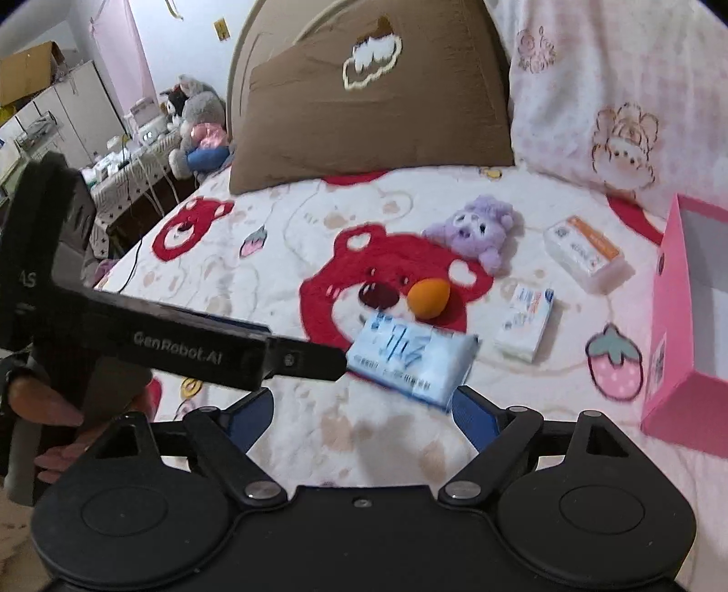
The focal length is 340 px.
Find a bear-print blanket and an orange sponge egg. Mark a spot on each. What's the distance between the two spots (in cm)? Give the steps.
Bear-print blanket: pixel (239, 257), depth ≈ 55.8 cm
Orange sponge egg: pixel (428, 297), depth ≈ 34.4 cm
Gap in the image plane ≈ 29.3 cm
Depth gap = 55.8 - 34.4 = 21.4 cm
Distance = sqrt(gap in the image plane^2 + depth gap^2) = sqrt(29.3^2 + 21.4^2) = 36.3 cm
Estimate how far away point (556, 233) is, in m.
0.330
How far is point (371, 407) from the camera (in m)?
0.313
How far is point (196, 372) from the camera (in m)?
0.128
